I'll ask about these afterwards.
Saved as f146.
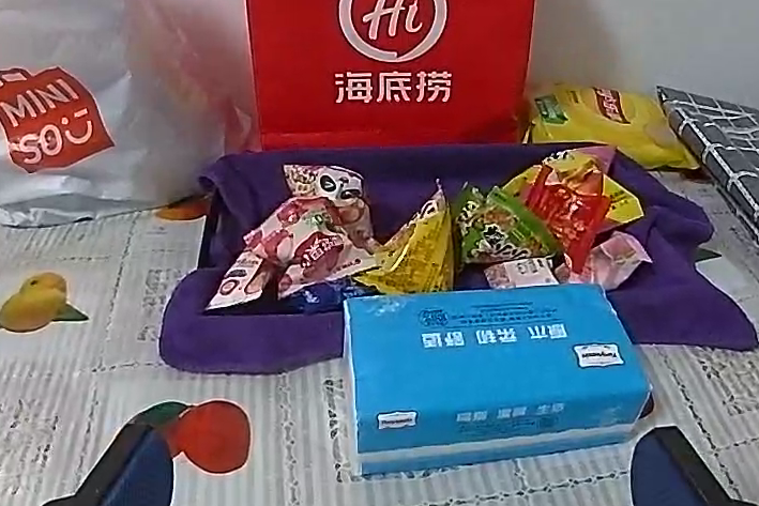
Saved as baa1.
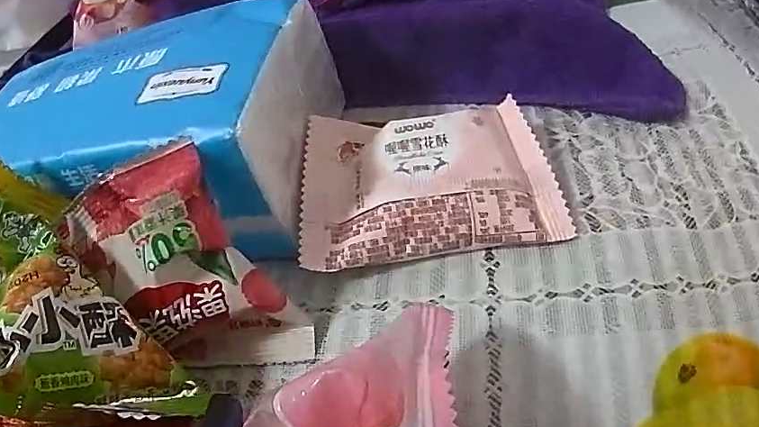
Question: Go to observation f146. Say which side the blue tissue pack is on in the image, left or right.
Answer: right

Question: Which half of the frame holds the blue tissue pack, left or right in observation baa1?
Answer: left

